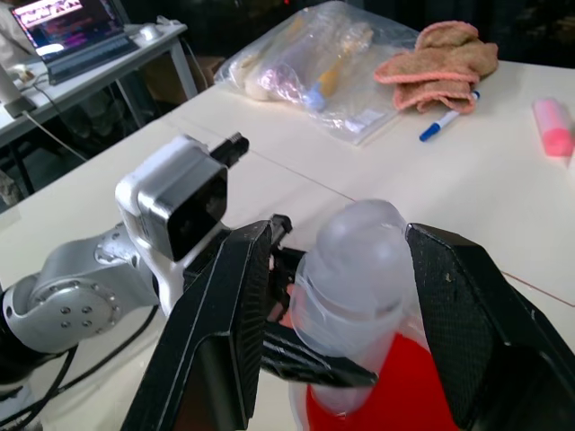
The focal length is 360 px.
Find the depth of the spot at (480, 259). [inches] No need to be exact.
3

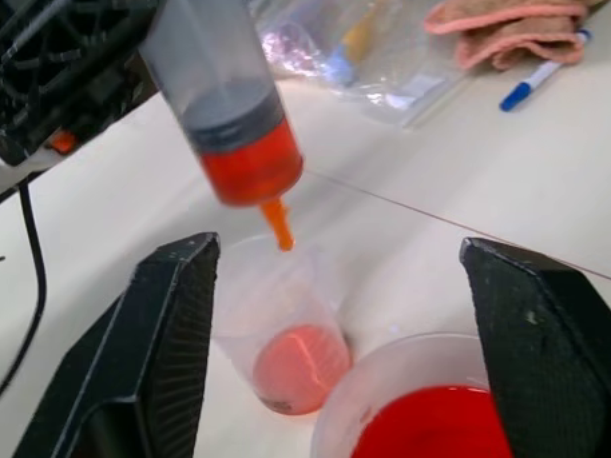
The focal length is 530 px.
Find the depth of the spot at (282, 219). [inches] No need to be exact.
9

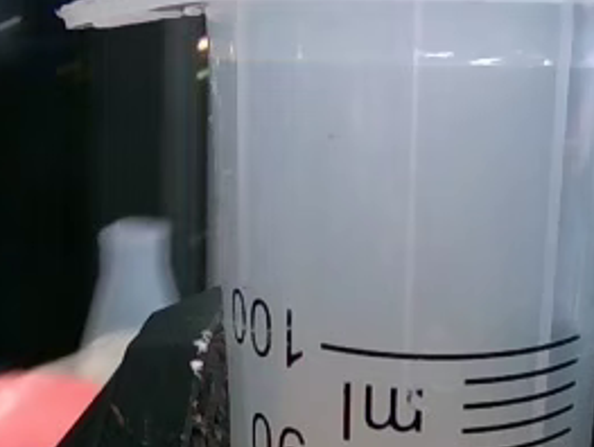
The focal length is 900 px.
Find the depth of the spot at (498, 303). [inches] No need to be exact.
3

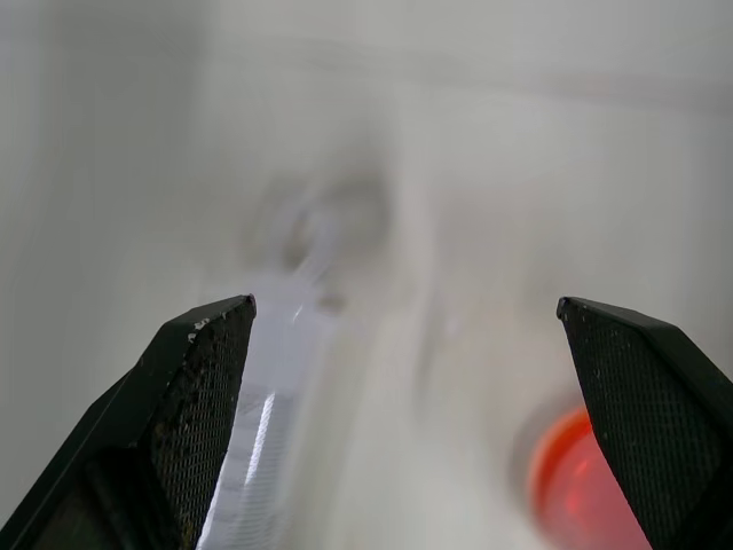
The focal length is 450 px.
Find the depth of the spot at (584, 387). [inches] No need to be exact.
4

